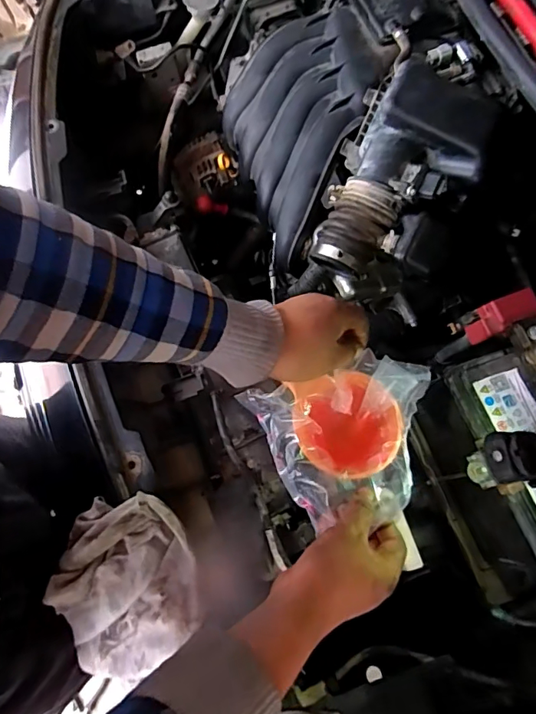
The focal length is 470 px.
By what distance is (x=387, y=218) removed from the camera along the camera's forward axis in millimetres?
542

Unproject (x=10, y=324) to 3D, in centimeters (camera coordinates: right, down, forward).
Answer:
(-15.7, -2.1, 28.4)

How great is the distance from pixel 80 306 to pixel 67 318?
0.011 m

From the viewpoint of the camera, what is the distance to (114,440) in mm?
522

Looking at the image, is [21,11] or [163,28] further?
[21,11]

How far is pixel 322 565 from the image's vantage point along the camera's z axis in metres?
0.387

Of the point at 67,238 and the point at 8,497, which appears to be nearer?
the point at 67,238

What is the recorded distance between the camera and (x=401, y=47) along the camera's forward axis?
62.2 centimetres

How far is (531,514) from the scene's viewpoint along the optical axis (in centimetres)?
49.4

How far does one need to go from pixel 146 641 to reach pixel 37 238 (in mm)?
402

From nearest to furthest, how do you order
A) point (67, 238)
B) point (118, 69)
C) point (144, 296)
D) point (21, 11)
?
point (67, 238) < point (144, 296) < point (118, 69) < point (21, 11)

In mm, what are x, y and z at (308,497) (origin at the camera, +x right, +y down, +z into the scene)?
(40, 138, 477)

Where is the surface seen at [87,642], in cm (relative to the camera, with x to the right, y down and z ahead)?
(-19.3, 30.2, 52.0)

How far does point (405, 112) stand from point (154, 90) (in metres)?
0.544

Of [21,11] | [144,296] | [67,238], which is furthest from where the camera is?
[21,11]

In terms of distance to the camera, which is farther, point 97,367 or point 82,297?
point 97,367

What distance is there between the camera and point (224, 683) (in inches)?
12.93

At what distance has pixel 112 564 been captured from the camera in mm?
485

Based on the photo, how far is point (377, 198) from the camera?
0.534 m

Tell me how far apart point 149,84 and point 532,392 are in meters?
0.803

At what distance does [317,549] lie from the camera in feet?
1.310

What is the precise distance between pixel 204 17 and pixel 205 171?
24.8 centimetres

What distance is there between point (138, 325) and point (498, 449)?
297 mm
